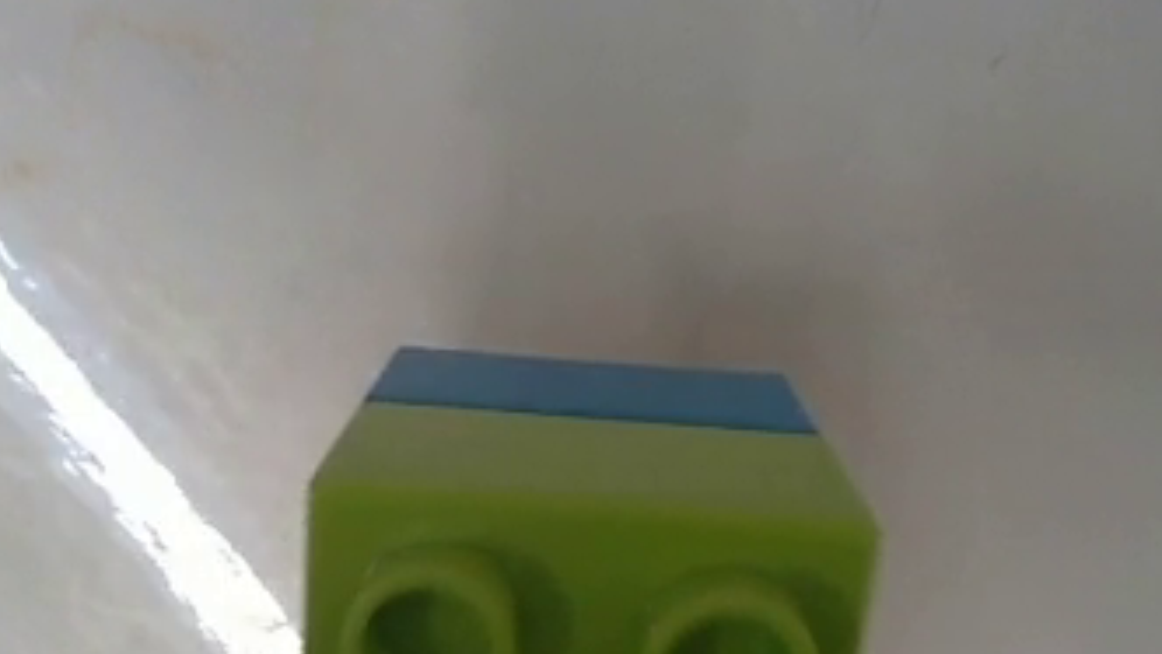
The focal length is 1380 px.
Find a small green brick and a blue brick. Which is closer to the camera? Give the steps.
Small green brick: pixel (540, 589), depth ≈ 7.6 cm
Blue brick: pixel (757, 403), depth ≈ 10.0 cm
Compare the depths: 7.6 < 10.0
Closer: small green brick
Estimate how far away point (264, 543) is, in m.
0.160
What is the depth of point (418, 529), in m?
0.076
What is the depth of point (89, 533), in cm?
16.2
